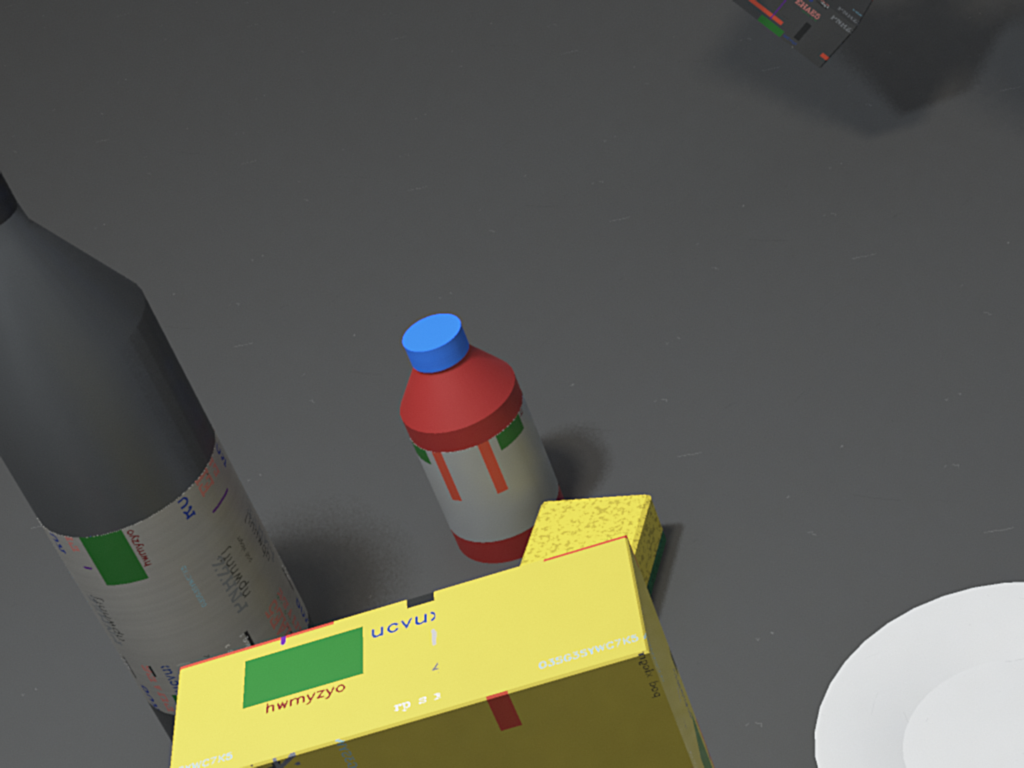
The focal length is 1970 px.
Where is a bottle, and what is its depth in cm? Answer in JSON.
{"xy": [475, 441], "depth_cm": 96.2}
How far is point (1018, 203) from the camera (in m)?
1.115
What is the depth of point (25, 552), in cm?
115.2
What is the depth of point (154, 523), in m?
0.861
